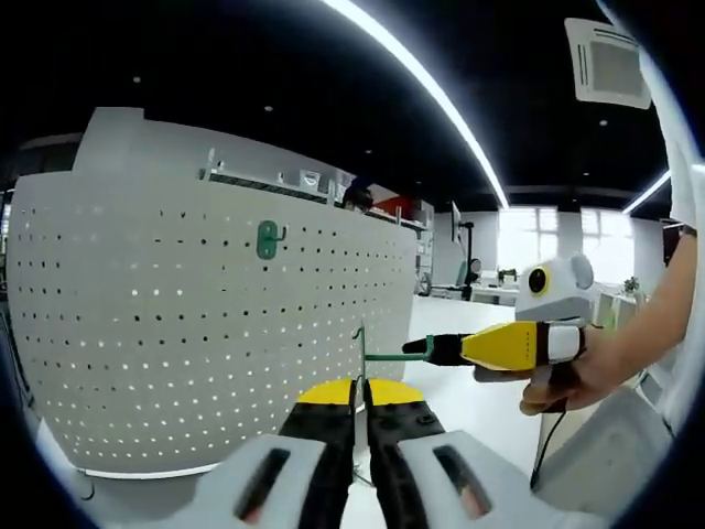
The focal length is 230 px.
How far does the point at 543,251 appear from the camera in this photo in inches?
162.18

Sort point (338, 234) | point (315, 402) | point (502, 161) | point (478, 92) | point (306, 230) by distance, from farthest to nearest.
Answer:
point (502, 161) > point (478, 92) > point (338, 234) > point (306, 230) > point (315, 402)

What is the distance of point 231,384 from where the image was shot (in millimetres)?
227

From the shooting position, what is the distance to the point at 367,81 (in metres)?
1.731

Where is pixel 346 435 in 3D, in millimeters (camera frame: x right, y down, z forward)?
(-3, 52, 60)

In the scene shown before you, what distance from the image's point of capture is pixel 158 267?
166mm

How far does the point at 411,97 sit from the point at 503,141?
1.638 metres

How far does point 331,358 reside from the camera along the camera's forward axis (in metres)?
0.344

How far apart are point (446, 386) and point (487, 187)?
15.690 feet

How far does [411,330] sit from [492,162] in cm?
361.3

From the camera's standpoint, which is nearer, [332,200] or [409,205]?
[332,200]

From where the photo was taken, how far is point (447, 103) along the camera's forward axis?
1662 millimetres

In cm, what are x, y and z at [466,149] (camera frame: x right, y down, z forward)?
(166.1, -181.5, 288.4)

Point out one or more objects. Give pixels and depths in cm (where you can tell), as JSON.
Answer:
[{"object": "hook assembly", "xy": [380, 357]}, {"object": "white table", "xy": [463, 391], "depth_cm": 46.6}, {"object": "white pegboard", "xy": [164, 331], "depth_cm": 17.1}]

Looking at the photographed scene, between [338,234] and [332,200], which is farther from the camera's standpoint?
[332,200]

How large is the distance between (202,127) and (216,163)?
909 millimetres

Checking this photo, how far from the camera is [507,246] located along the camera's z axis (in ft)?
15.191

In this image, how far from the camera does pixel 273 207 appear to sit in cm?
25.8
